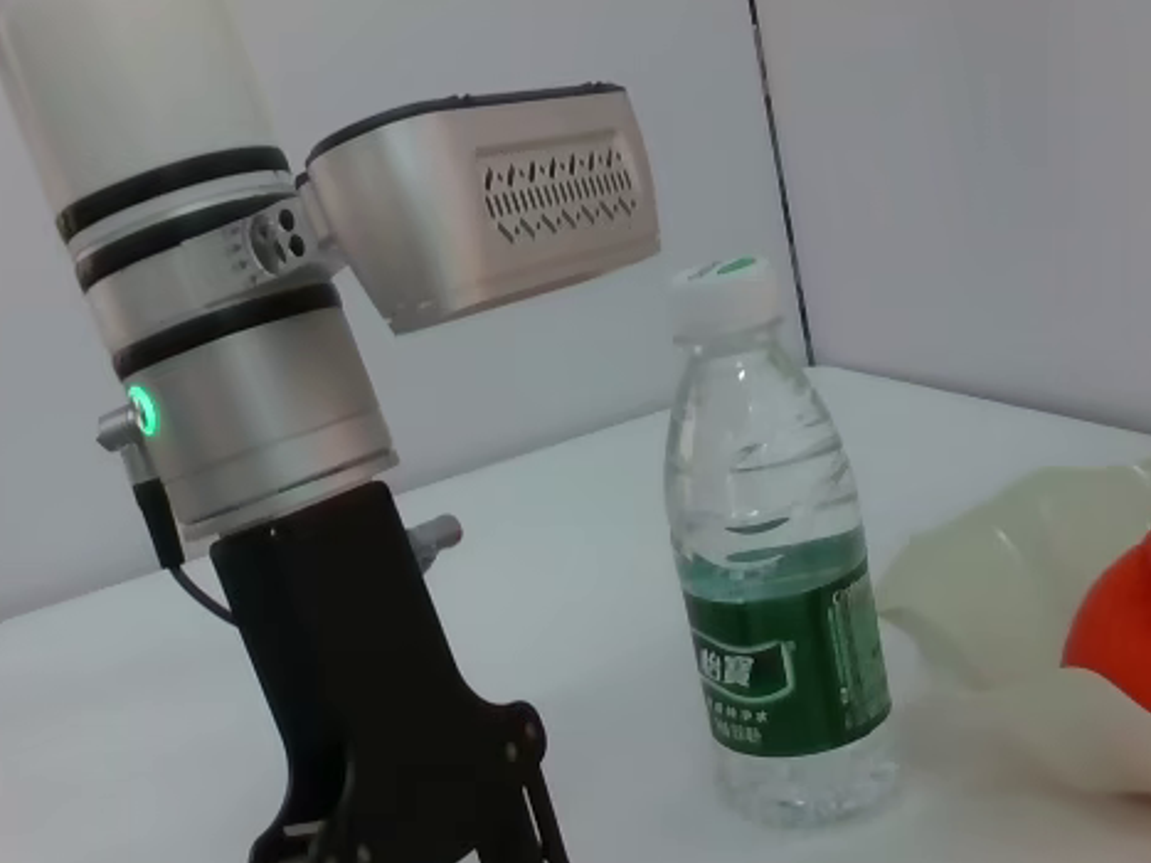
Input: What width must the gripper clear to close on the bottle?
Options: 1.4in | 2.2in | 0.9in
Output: 2.2in
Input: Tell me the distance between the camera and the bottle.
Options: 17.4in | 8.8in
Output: 17.4in
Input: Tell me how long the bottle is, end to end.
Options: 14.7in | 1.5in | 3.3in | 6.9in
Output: 6.9in
